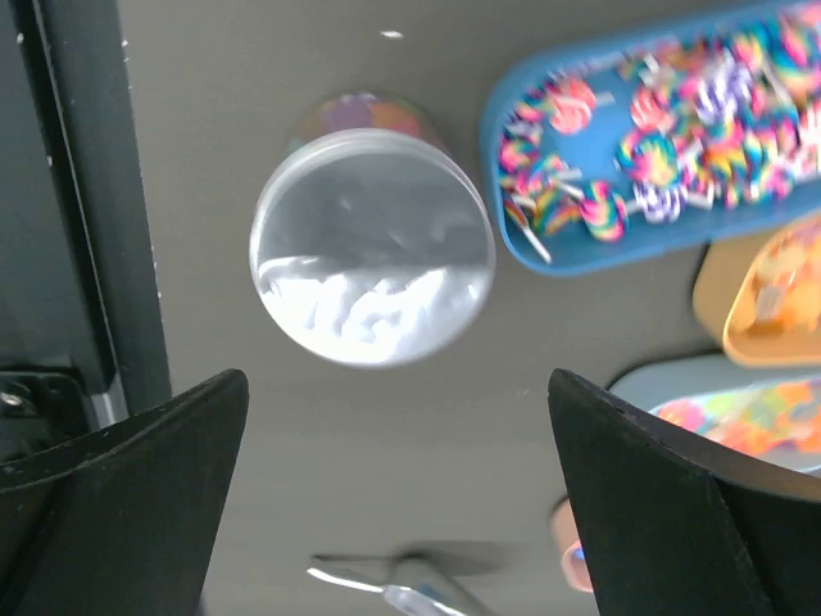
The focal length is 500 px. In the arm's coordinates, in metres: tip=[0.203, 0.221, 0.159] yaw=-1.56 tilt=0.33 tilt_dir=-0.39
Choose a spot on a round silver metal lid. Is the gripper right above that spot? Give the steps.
Round silver metal lid: pixel (375, 257)
Spot straight below the gripper: (385, 310)
Error right in the image ≈ -0.003 m
Error up in the image ≈ 0.021 m
Image right, in the arm's axes = (cos(yaw), sin(yaw)) = (cos(-1.56), sin(-1.56)) = (0.011, -1.000)
Image up, in the arm's axes = (-sin(yaw), cos(yaw)) = (1.000, 0.011)
Move = error right × image right + error up × image up = -0.003 × (0.011, -1.000) + 0.021 × (1.000, 0.011) = (0.021, 0.003) m
New position = tip + move = (0.203, 0.221) + (0.021, 0.003) = (0.224, 0.224) m
Distance to move = √(0.021² + 0.003²) = 0.021 m
Lined up (within 0.02 m)? 0.021 ≥ 0.02, so no
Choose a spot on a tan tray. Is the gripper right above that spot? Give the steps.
Tan tray: pixel (722, 294)
Spot straight below the gripper: (385, 310)
Error right in the image ≈ 0.205 m
Error up in the image ≈ -0.047 m (measured in the arm's xy plane; from this camera angle, the point appears above the landing spot)
Image right, in the arm's axes = (cos(yaw), sin(yaw)) = (cos(-1.56), sin(-1.56)) = (0.011, -1.000)
Image up, in the arm's axes = (-sin(yaw), cos(yaw)) = (1.000, 0.011)
Move = error right × image right + error up × image up = 0.205 × (0.011, -1.000) + (-0.047) × (1.000, 0.011) = (-0.045, -0.206) m
New position = tip + move = (0.203, 0.221) + (-0.045, -0.206) = (0.158, 0.015) m
Distance to move = √((-0.045)² + (-0.206)²) = 0.211 m
Lined up (within 0.02 m)? 0.211 ≥ 0.02, so no
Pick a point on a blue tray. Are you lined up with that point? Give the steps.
Blue tray: pixel (588, 150)
Spot straight below the gripper: (385, 310)
Error right in the image ≈ 0.116 m
Error up in the image ≈ 0.029 m
Image right, in the arm's axes = (cos(yaw), sin(yaw)) = (cos(-1.56), sin(-1.56)) = (0.011, -1.000)
Image up, in the arm's axes = (-sin(yaw), cos(yaw)) = (1.000, 0.011)
Move = error right × image right + error up × image up = 0.116 × (0.011, -1.000) + 0.029 × (1.000, 0.011) = (0.030, -0.116) m
New position = tip + move = (0.203, 0.221) + (0.030, -0.116) = (0.233, 0.105) m
Distance to move = √(0.030² + (-0.116)²) = 0.120 m
Lined up (within 0.02 m)? 0.120 ≥ 0.02, so no
